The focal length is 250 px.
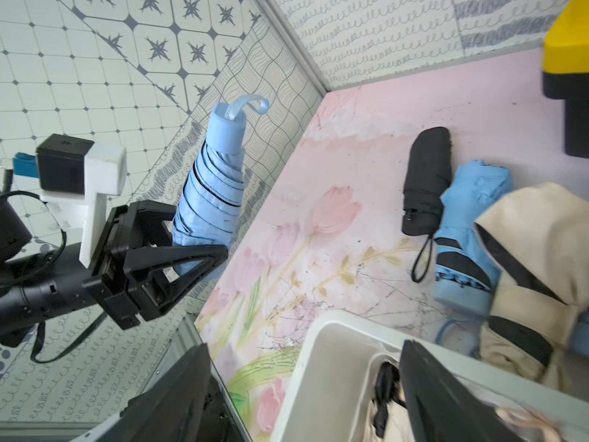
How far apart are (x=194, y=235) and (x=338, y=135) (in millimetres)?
477

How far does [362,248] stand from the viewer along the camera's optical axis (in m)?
0.41

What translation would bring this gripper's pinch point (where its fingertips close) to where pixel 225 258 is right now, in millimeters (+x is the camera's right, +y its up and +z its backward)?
(-71, 15, -150)

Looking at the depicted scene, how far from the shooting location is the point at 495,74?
39.7 cm

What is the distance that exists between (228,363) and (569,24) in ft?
2.02

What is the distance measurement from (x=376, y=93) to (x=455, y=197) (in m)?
0.38

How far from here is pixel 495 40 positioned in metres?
0.42

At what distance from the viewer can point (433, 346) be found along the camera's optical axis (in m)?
0.17

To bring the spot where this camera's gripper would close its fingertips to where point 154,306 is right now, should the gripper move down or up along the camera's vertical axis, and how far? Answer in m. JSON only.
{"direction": "down", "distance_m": 0.022}

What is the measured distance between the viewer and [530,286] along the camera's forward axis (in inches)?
8.17

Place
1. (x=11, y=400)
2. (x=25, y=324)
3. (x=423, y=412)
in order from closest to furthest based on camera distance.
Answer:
(x=423, y=412)
(x=25, y=324)
(x=11, y=400)

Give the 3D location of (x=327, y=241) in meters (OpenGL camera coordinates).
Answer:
(0.063, -0.036, -0.470)

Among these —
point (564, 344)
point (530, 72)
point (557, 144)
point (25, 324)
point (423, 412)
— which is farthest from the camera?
point (530, 72)

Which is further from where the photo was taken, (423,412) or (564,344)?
(564,344)

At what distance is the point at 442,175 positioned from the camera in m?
0.34

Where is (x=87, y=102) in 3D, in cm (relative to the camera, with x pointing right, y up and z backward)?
(-38.9, 20.7, -47.2)

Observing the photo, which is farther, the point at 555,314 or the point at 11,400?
the point at 11,400

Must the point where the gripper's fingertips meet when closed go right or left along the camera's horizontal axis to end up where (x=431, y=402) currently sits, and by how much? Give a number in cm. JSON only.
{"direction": "right", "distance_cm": 3.8}

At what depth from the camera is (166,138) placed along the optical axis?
22.07 inches

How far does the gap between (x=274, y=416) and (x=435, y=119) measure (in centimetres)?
53.2

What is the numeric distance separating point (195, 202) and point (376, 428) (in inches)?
10.21

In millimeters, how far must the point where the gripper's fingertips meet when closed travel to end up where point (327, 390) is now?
172

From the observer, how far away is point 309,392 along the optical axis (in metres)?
0.22

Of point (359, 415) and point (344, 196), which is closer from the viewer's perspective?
point (359, 415)

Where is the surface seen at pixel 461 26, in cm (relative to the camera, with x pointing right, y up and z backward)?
(30.6, 33.2, -43.7)

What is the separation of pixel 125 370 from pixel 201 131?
0.57 metres

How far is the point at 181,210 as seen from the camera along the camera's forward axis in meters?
0.22
